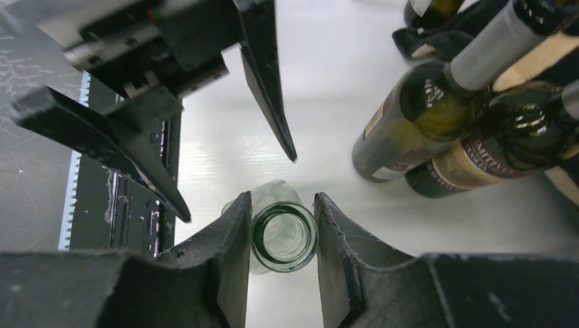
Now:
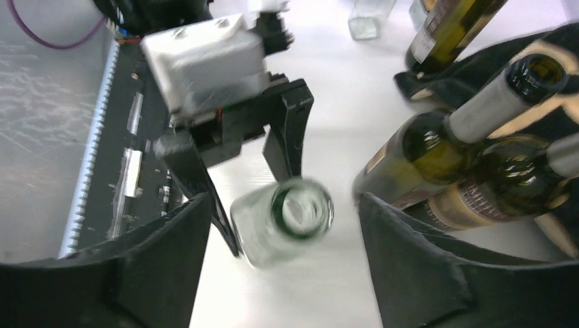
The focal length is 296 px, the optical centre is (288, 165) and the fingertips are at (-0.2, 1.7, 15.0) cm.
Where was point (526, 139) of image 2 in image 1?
[537, 84]
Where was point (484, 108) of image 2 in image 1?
[490, 46]
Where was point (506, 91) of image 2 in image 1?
[515, 21]
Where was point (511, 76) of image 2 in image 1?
[521, 4]
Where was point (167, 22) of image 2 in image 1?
out of view
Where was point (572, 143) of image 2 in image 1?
out of view
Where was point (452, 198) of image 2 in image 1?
[456, 156]
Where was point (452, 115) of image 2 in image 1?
[453, 61]
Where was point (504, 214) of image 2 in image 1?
[513, 169]
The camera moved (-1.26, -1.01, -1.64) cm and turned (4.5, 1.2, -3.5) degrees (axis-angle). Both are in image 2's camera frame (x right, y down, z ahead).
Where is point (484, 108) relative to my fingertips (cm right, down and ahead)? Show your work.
Same point in image 1: (490, 46)
Lens distortion: small
Corrected for the turn = (490, 46) rotated by (-4.5, -1.2, 3.5) degrees = (482, 85)
Disparity in y = 85 - 108 = -23 px
Pixels from centre = 85 - 165 = -80 px
Depth = (focal length * move down - pixels from centre * move ahead) / disparity = (296 * (-1.01) - (-80) * (-1.64)) / (-23) = (-298.96 - 131.2) / (-23) = -430.16 / (-23) = 18.7 cm
Right of the camera = (x - centre x) * depth / focal length = (484 - 288) * 18.7 / 296 = 12.4 cm
Down from the camera = (y - centre y) * depth / focal length = (108 - 165) * 18.7 / 296 = -3.6 cm
Offset = (right, down, depth) - fingertips = (12.4, -3.6, 18.7) - (-0.2, 1.7, 15.0) = (12.6, -5.3, 3.7) cm
If I closed now, would that point be between the fingertips? no
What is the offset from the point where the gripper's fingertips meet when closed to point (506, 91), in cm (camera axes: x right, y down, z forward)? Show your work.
Same point in image 1: (515, 21)
Lens distortion: small
Corrected for the turn = (515, 21) rotated by (-4.5, -1.2, 3.5) degrees = (506, 64)
Disparity in y = 64 - 91 = -27 px
Pixels from centre = 64 - 165 = -101 px
Depth = (focal length * move down - pixels from centre * move ahead) / disparity = (296 * (-1.01) - (-101) * (-1.64)) / (-27) = (-298.96 - 165.64) / (-27) = -464.6 / (-27) = 17.2 cm
Right of the camera = (x - centre x) * depth / focal length = (506 - 288) * 17.2 / 296 = 12.7 cm
Down from the camera = (y - centre y) * depth / focal length = (91 - 165) * 17.2 / 296 = -4.3 cm
Offset = (right, down, depth) - fingertips = (12.7, -4.3, 17.2) - (-0.2, 1.7, 15.0) = (12.9, -6.0, 2.2) cm
If I closed now, would that point be between the fingertips? no
